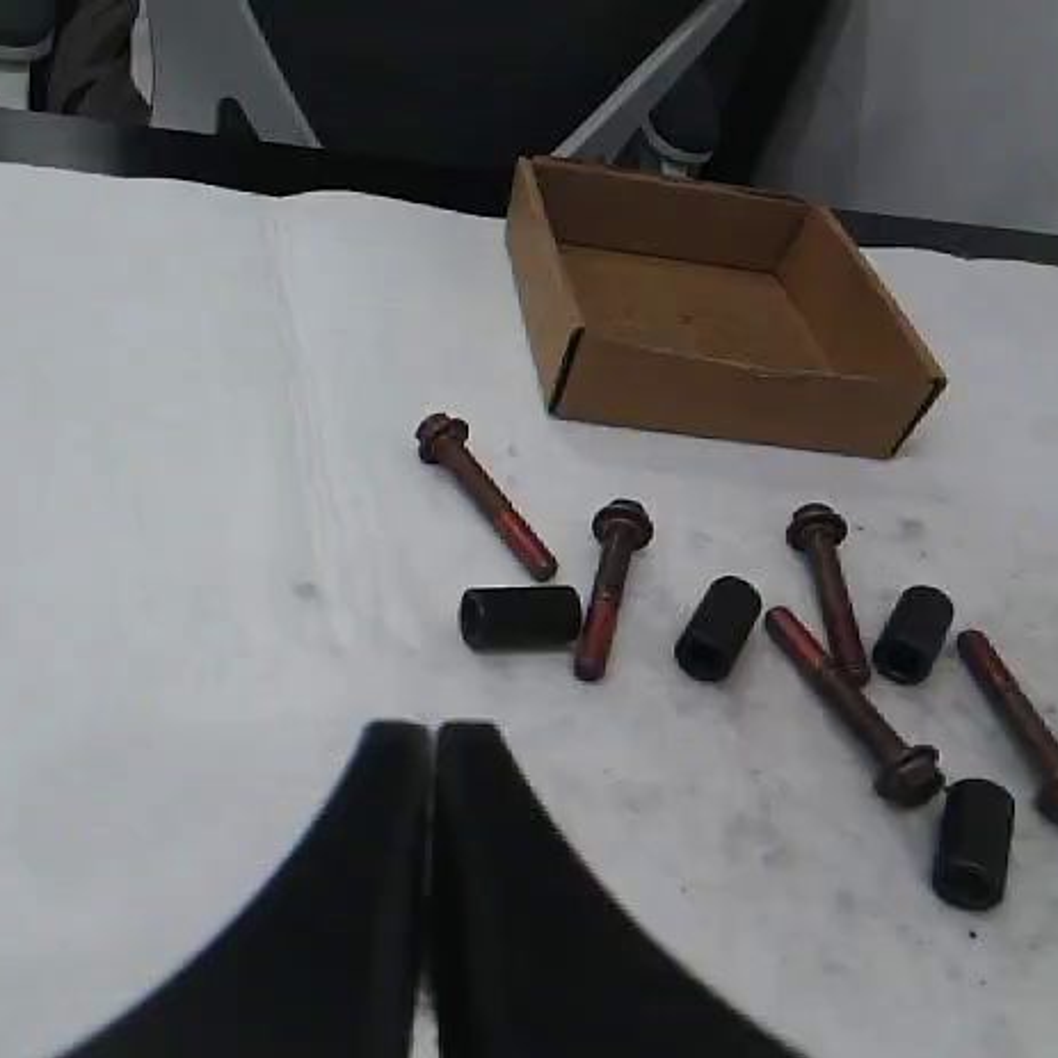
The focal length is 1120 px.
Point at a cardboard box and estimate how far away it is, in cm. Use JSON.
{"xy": [707, 309], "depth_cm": 48.7}
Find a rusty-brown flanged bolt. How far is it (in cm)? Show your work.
Pixel: (910, 778)
Edge pixels: (788, 659), (932, 796)
Size in pixels = sqrt((932 - 788)^2 + (796 - 659)^2) = 199 px
True size ≈ 5.4 cm
Distance = focal length * true size / size in pixels = 1120 * 5.4 / 199 = 30.4 cm
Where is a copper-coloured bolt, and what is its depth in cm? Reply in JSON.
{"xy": [620, 526], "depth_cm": 35.7}
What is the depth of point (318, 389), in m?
0.40
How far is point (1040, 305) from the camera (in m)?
0.52
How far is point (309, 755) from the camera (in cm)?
28.8
